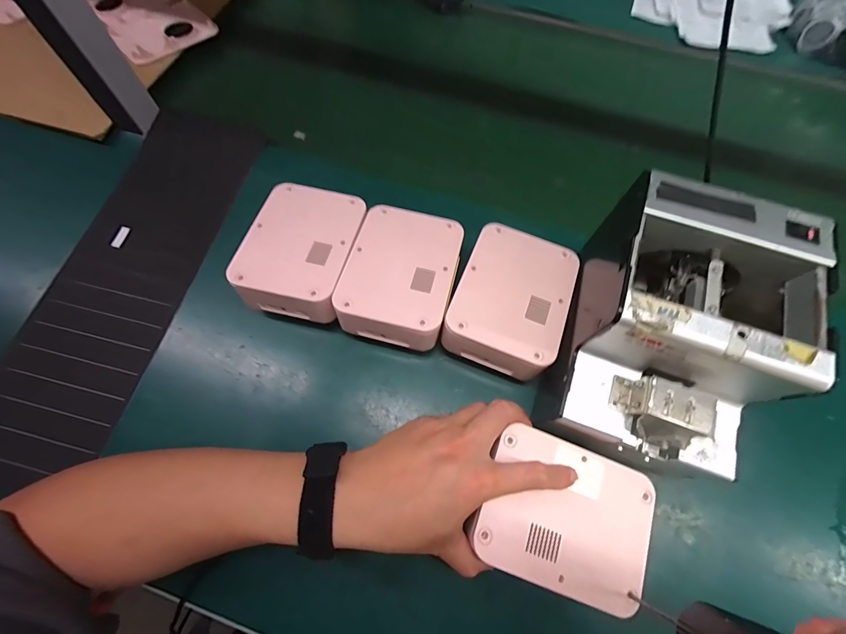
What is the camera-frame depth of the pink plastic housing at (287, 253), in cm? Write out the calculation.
Edges: (312, 187), (275, 313)
Real span across the view ≈ 13.2 cm
Span in pixels = sqrt((312 - 275)^2 + (313 - 187)^2) = 131 px
Focal length ≈ 370 px
Depth = focal length * real span / span in pixels = 370 * 13.2 / 131 = 37.3 cm
